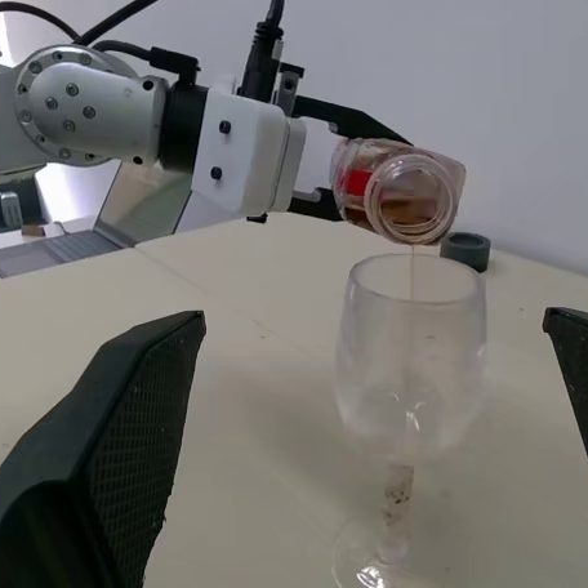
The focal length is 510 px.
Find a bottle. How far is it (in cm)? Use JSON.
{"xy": [396, 188], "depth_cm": 22.2}
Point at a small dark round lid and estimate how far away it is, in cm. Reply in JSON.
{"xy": [464, 246], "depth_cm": 63.2}
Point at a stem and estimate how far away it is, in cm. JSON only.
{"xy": [392, 549], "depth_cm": 28.8}
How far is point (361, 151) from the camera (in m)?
0.232
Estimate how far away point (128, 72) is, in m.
0.243
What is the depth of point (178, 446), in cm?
8.6
